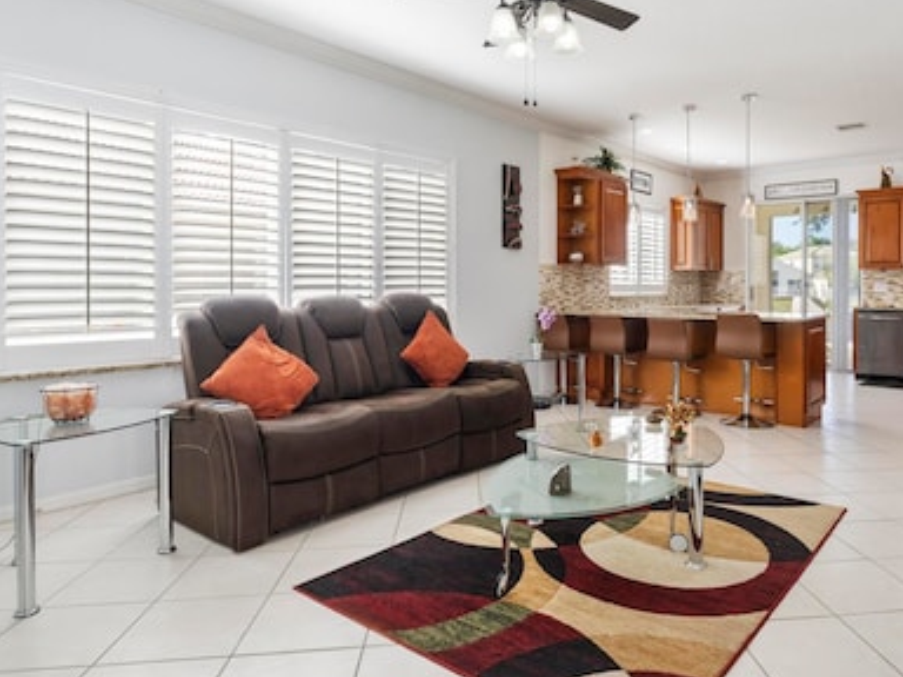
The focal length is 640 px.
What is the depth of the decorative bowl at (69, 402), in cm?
256.6
